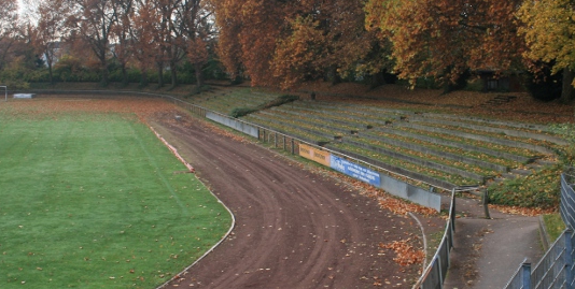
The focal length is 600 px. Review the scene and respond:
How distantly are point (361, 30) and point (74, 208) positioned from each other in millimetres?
25788

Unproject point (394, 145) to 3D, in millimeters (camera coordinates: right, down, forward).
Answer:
(5161, 50, 28359)

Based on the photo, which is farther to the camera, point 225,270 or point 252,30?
point 252,30

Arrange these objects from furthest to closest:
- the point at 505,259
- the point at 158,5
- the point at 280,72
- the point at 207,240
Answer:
the point at 158,5 → the point at 280,72 → the point at 207,240 → the point at 505,259

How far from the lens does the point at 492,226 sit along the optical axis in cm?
1613

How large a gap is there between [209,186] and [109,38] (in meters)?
57.0

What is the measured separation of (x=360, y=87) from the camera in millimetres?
48849

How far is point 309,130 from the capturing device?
3610 centimetres

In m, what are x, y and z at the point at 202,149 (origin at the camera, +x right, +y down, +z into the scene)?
(-4.61, 0.29, 33.05)

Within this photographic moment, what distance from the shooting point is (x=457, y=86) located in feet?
128

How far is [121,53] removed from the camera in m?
69.2

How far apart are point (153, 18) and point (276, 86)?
21436 mm

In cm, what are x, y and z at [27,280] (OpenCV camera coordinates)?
(-543, 286, 1289)

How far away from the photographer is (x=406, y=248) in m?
14.8

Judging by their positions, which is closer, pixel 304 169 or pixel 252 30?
pixel 304 169

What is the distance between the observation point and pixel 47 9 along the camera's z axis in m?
72.7

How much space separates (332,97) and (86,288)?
3727cm

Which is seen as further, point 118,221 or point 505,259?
point 118,221

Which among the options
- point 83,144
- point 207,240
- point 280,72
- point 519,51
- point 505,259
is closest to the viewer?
point 505,259

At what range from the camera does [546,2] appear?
21.1 metres

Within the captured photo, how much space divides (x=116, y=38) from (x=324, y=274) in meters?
64.9

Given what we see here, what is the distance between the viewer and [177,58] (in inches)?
2744

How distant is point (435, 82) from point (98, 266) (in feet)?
95.0
